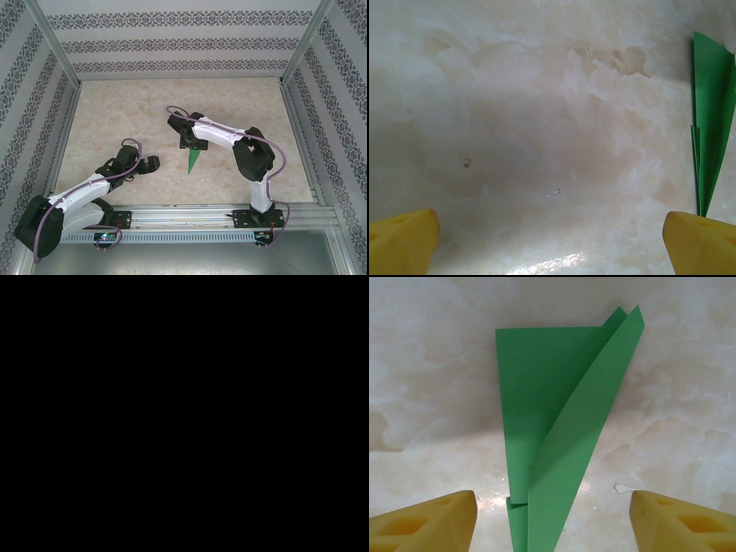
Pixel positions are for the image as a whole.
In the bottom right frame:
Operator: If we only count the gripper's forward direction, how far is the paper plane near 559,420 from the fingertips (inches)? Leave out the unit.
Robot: 1.2
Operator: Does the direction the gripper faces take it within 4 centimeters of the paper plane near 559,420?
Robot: yep
